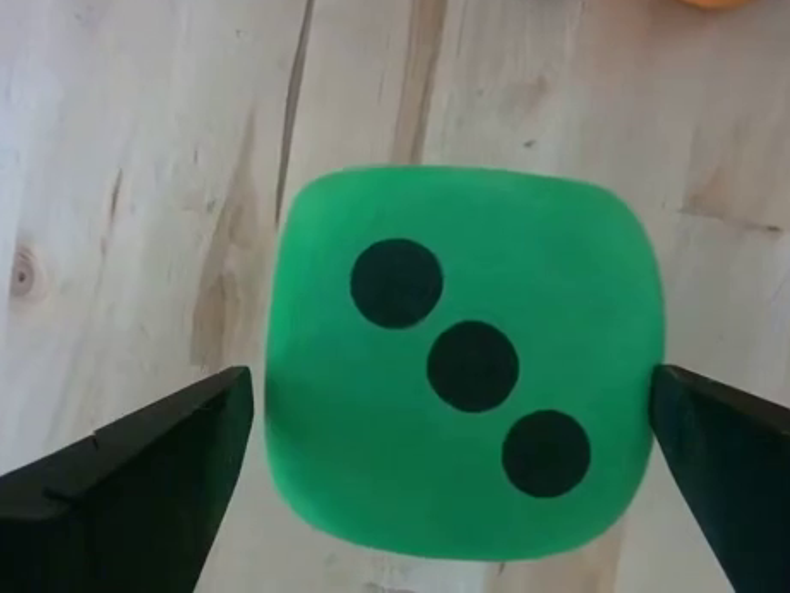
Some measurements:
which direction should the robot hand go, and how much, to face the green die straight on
Right 0.1cm, up 0.3cm.
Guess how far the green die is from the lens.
Around 10.4cm.
